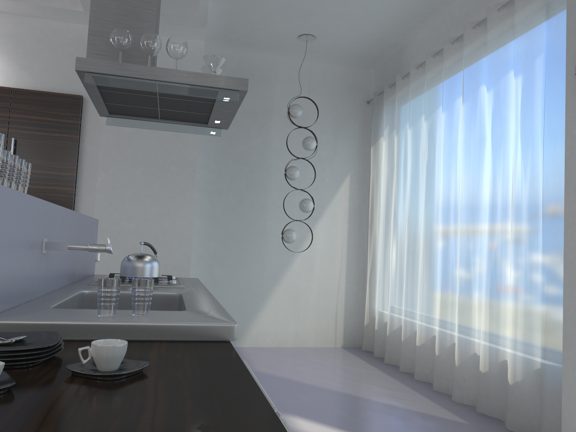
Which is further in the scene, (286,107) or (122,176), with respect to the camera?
(286,107)

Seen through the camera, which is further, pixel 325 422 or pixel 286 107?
pixel 286 107

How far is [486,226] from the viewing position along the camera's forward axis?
3.81 metres

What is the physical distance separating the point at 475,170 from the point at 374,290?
224 cm

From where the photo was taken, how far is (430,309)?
15.0 ft

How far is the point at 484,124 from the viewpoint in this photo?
3993 millimetres

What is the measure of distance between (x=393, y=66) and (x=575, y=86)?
10.1 feet

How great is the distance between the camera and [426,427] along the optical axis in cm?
338

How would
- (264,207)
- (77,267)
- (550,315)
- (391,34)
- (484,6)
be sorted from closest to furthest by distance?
1. (77,267)
2. (550,315)
3. (484,6)
4. (391,34)
5. (264,207)

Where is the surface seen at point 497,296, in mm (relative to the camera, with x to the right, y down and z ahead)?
(1532, 586, 3646)

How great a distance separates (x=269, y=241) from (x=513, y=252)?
10.1 feet

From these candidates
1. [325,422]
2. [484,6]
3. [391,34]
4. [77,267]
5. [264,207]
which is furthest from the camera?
[264,207]

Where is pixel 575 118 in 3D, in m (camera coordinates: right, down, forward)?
(1.69, -0.57, 2.93)

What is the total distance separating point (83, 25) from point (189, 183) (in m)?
1.80

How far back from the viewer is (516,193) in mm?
3452

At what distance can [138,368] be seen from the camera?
111 centimetres

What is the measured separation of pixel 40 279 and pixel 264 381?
2.73 m

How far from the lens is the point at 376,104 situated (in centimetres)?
603

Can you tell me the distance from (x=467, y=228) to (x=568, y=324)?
4.15 feet

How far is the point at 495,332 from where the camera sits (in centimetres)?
363

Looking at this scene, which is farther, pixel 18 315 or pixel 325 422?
pixel 325 422

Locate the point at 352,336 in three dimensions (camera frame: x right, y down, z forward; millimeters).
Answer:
(799, 1483, 6132)

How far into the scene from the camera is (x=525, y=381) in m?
3.31
